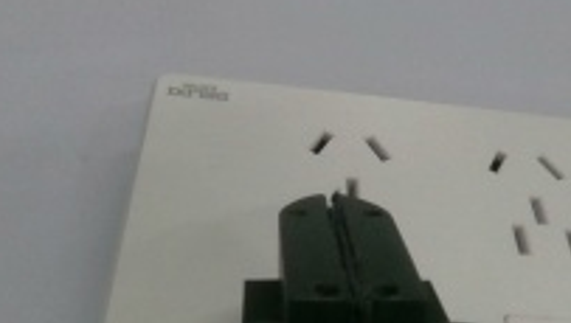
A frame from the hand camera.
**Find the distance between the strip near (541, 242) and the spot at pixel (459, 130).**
36 mm

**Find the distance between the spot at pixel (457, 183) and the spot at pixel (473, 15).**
119 mm

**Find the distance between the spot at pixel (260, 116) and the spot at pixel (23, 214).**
64 mm

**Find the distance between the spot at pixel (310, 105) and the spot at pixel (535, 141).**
59 mm

